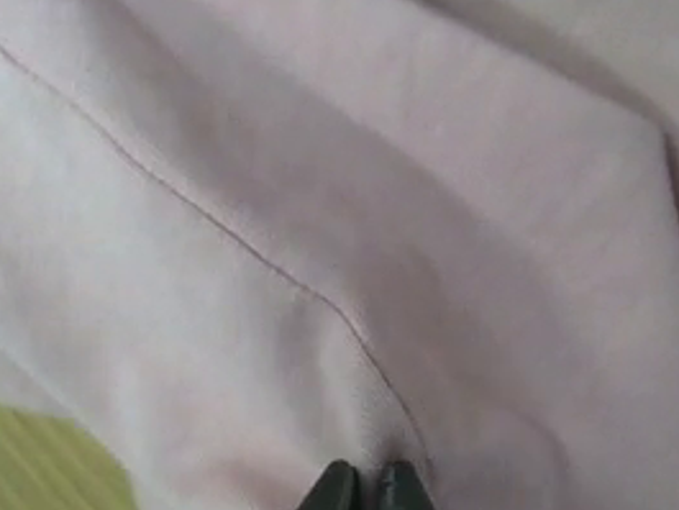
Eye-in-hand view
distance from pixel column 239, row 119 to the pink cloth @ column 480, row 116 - 4.0 centimeters
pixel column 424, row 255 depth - 16.6 centimeters
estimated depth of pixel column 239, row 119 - 17.1 centimeters
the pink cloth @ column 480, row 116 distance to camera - 16.6 centimeters
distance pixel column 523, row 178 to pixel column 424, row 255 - 2.1 centimeters
